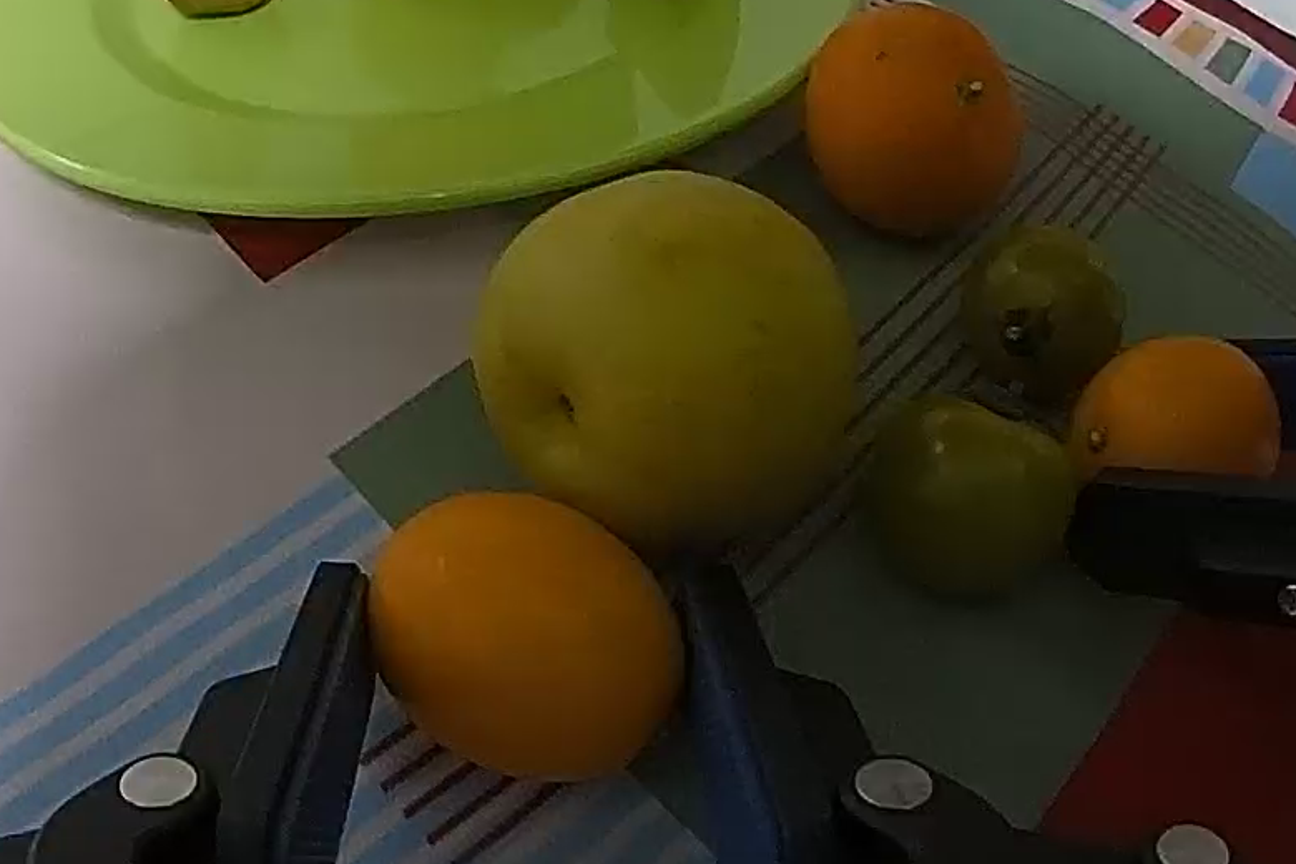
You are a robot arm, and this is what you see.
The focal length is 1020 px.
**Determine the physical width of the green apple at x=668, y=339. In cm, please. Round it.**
5 centimeters

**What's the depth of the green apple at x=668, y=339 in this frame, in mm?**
113 millimeters

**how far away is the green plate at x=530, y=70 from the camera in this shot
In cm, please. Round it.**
21 centimeters

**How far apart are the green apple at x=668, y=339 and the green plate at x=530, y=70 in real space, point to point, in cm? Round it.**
11 centimeters

